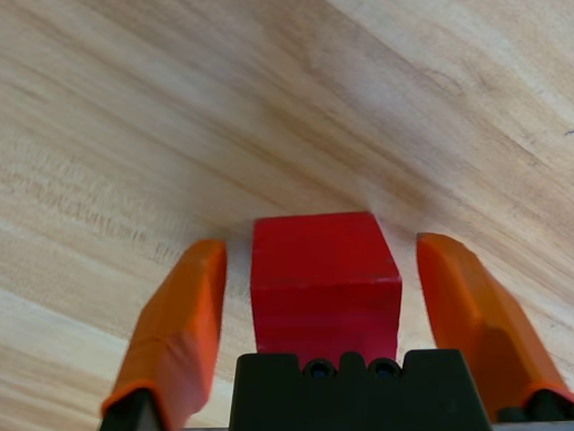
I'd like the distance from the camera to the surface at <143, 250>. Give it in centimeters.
15.2cm.
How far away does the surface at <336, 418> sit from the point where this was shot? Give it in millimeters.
65mm.
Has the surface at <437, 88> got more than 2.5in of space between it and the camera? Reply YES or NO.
YES.
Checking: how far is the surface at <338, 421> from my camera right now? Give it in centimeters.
6.5cm.
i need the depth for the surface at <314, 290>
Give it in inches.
4.4in.
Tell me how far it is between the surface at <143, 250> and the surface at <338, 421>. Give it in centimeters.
10.6cm.
